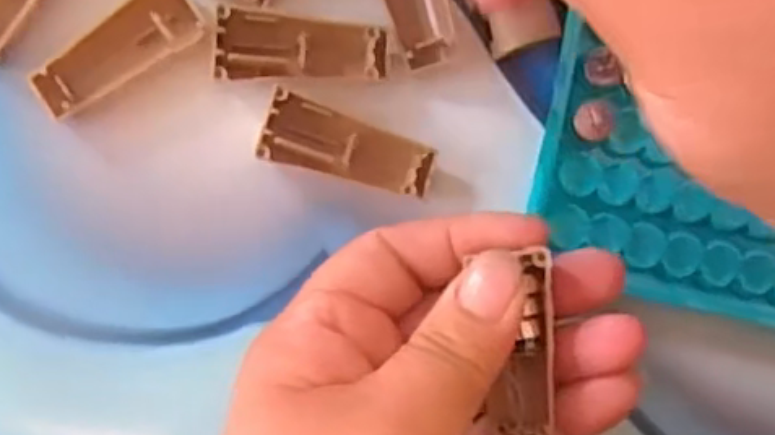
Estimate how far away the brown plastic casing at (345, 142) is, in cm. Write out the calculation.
Edges: (264, 121), (430, 176)
Real size: about 4.9 cm
Size in pixels = sqrt((430 - 264)^2 + (176 - 121)^2) = 175 px
Focal length: about 940 px
Distance = focal length * real size / size in pixels = 940 * 4.9 / 175 = 26.3 cm
